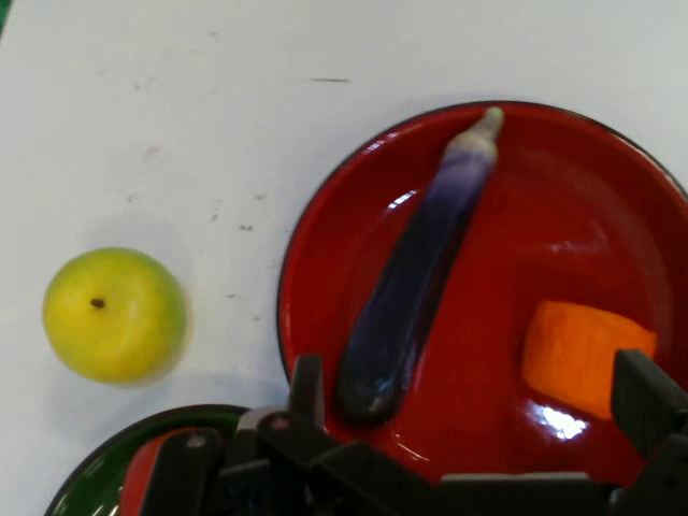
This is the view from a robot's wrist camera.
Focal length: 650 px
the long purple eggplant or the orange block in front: The orange block.
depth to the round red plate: 15.4 in.
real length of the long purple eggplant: 7.4 in.
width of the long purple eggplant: 1.4 in.
